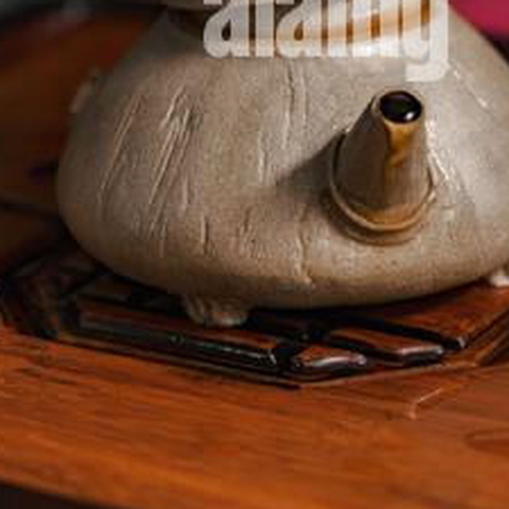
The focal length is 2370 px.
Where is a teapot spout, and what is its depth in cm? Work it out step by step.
Position in the image: (385, 168)
Edges: (376, 240), (394, 91)
Apparent span = √((394 − 376)² + (240 − 91)²) = 150 px
Real span ≈ 2.6 cm
Depth = focal length × real span ÷ apparent span = 2370 × 2.6 ÷ 150 = 41.1 cm
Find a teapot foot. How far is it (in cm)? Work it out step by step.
Position in the image: (216, 311)
Edges: (184, 306), (247, 317)
Apparent span = √((247 − 184)² + (317 − 306)²) = 64 px
Real span ≈ 1.1 cm
Depth = focal length × real span ÷ apparent span = 2370 × 1.1 ÷ 64 = 40.7 cm
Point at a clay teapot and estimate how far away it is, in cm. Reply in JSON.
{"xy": [304, 145], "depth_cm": 41.6}
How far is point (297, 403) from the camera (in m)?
0.395
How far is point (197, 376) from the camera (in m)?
0.405
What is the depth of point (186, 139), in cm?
42.4
